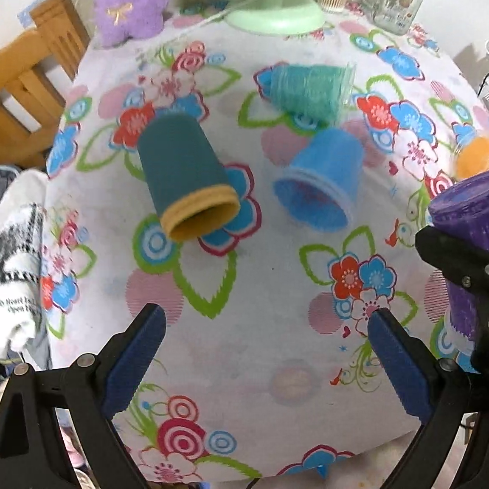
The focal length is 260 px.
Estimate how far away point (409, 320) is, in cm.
22.2
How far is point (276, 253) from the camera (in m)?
0.235
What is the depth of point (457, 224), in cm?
9.6
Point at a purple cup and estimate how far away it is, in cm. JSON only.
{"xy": [483, 226], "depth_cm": 8.6}
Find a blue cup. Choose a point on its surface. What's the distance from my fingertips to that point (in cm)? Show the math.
Where the fingertips would meet: pixel (264, 300), depth ≈ 13.1 cm
Blue cup: pixel (322, 179), depth ≈ 17.4 cm
Forward = object depth − fingertip depth = 17.4 − 13.1 = 4.3 cm
Right of the fingertips ≈ 4.0 cm
Down from the fingertips ≈ -7.1 cm
Total distance = √(forward² + right² + down²) = √(4.3² + 4.0² + (-7.1)²) = 9.2 cm
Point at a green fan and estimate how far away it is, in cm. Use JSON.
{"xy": [275, 14], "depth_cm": 31.0}
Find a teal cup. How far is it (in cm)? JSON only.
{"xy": [311, 92], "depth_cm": 22.5}
